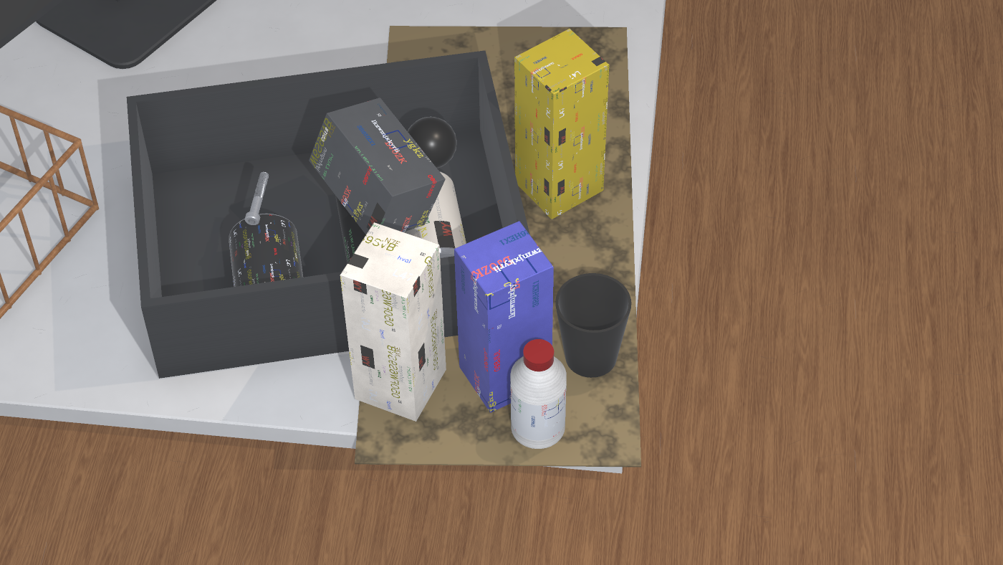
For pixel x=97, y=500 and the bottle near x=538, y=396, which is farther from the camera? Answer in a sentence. The more distant is pixel x=97, y=500.
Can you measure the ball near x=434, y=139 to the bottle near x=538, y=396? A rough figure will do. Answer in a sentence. The distance is about 0.3 m.
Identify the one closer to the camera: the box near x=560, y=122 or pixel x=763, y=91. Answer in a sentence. The box near x=560, y=122 is closer to the camera.
